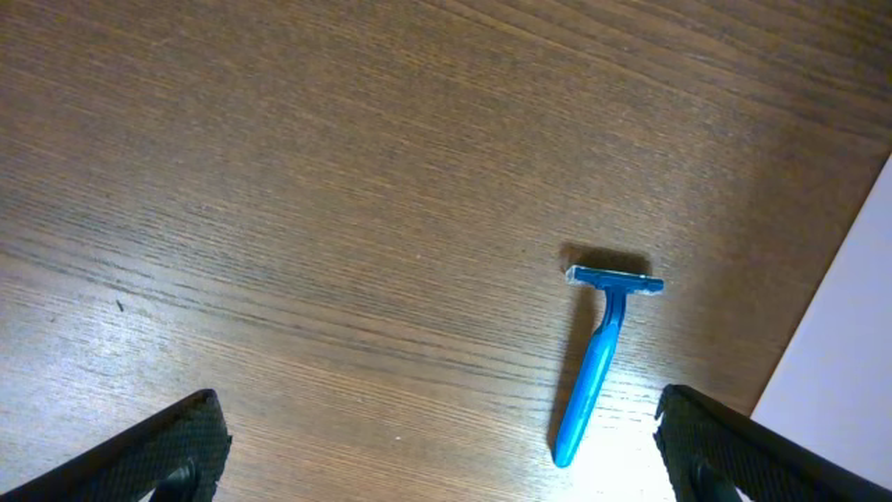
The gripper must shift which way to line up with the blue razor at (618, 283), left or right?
Right.
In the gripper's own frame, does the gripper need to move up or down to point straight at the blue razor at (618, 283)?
Down.
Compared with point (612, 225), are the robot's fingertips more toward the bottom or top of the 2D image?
Bottom.
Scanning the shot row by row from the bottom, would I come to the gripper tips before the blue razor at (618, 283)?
Yes.
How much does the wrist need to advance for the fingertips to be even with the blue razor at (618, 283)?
About 0.107 m.
